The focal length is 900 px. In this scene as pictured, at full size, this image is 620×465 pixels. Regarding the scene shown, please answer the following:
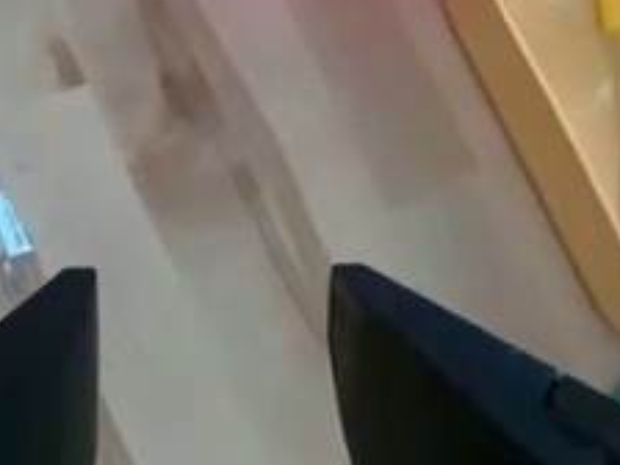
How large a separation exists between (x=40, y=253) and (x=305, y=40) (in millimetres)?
136

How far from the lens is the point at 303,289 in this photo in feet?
1.153

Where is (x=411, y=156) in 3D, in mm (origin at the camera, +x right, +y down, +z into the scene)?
(38, -31, 371)

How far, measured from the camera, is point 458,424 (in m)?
0.079

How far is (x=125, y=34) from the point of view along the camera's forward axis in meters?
0.342

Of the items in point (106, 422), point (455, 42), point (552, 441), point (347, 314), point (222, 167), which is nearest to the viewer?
point (552, 441)

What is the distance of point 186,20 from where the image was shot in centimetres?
35.0

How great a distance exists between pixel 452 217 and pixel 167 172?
0.378ft

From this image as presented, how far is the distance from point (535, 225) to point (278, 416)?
13.0cm

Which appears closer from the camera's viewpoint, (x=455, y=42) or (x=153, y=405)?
(x=153, y=405)

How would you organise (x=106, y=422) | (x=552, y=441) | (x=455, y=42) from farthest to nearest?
(x=455, y=42) > (x=106, y=422) > (x=552, y=441)

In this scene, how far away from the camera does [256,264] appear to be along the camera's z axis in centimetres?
34.7

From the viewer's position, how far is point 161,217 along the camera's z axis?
33.8 centimetres

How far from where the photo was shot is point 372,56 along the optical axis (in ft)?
1.220

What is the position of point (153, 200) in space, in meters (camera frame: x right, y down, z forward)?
(-0.060, -0.012, 0.338)

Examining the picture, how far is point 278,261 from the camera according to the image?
35.0 cm

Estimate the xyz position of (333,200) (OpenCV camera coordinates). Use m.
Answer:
(0.008, -0.013, 0.359)

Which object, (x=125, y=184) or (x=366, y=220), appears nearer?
(x=125, y=184)

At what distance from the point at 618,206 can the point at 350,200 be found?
0.112 metres

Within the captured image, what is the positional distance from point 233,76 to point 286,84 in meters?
0.021

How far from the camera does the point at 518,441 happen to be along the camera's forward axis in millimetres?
71

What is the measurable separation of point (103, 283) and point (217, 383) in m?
0.056

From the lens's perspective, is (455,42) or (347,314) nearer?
(347,314)
